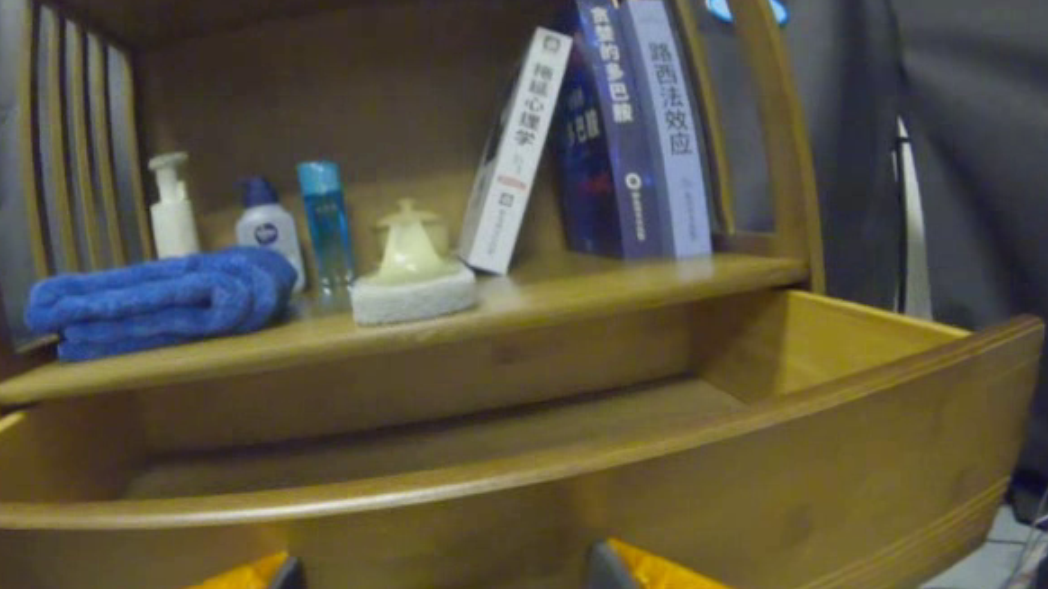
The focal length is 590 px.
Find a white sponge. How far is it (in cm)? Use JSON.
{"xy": [422, 299], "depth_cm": 31.7}
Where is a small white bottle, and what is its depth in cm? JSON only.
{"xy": [269, 227], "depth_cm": 55.8}
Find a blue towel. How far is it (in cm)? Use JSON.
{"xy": [157, 305], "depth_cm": 34.3}
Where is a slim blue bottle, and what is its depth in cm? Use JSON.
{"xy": [317, 173], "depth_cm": 53.4}
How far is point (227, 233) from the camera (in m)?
0.62
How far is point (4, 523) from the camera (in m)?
0.14
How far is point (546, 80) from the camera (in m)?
0.45
